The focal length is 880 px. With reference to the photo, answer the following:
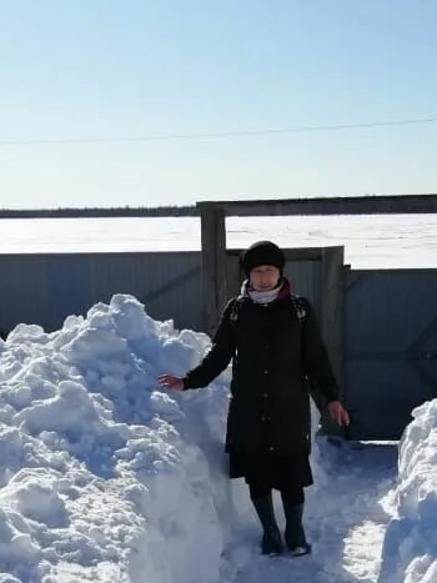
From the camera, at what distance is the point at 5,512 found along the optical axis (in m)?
3.23

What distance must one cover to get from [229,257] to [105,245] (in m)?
14.4

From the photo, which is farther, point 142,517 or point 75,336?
point 75,336

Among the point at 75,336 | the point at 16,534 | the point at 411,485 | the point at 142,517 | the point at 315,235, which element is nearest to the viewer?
the point at 16,534

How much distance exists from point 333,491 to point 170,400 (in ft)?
6.11

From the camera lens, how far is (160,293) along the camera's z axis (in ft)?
31.5

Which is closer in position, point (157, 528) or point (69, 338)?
point (157, 528)

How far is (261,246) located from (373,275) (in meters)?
4.06

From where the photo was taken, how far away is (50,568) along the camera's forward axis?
3174mm

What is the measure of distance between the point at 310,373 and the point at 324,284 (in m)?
3.63

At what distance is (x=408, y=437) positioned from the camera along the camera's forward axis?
5.92 meters

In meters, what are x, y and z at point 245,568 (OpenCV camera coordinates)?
(0.15, 1.59, 4.88)

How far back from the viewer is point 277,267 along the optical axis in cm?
494

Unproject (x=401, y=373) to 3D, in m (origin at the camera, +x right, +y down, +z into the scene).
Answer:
(1.85, 0.83, 8.73)

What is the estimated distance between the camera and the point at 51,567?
3188 mm

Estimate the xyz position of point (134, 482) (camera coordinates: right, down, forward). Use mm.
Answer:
(-414, 938, 4252)

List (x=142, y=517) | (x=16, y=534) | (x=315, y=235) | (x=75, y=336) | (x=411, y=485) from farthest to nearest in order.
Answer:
(x=315, y=235)
(x=75, y=336)
(x=411, y=485)
(x=142, y=517)
(x=16, y=534)

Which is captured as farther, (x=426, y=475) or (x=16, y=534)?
(x=426, y=475)

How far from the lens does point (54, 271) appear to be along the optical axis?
9.83m

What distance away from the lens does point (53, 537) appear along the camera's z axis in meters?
3.44

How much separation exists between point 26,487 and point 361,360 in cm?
559

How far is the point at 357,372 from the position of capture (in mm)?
8748

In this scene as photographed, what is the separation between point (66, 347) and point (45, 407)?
0.99 m
